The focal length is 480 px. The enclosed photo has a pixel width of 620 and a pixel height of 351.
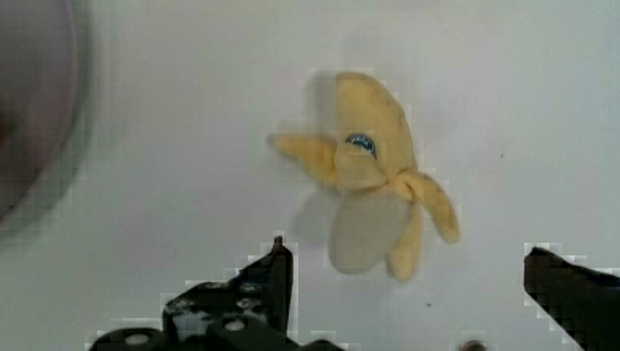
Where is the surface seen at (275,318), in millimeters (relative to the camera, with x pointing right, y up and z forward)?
(-8, -34, 114)

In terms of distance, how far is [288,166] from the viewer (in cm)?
28.1

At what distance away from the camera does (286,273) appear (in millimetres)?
139

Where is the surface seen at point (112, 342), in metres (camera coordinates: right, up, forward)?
(-0.038, -0.032, 0.093)

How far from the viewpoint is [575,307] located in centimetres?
14.0

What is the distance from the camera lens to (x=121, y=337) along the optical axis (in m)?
0.094

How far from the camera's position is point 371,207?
0.274 metres

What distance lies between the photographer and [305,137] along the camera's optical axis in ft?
0.923

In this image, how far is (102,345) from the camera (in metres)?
0.092

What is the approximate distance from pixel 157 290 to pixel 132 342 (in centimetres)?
19.9

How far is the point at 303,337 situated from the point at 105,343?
19.1 centimetres

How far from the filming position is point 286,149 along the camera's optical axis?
0.282 metres

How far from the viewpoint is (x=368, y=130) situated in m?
0.270

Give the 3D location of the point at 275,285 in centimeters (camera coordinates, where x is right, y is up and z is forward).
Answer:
(-0.9, -2.8, 12.4)
